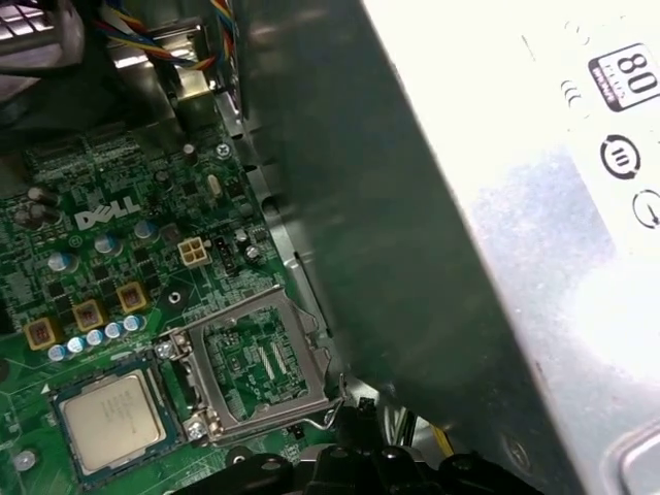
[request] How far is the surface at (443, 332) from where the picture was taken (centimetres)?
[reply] Maybe 7.1 cm.
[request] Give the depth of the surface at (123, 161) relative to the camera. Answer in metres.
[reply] Close to 0.184 m.
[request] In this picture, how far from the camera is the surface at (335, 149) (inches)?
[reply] Approximately 3.4 in.
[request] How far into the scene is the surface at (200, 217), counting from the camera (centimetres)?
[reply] Looks like 18.6 cm.
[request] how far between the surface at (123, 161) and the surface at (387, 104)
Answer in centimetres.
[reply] Around 16.3 cm, point to point.
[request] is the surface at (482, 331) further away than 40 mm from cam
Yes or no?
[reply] yes
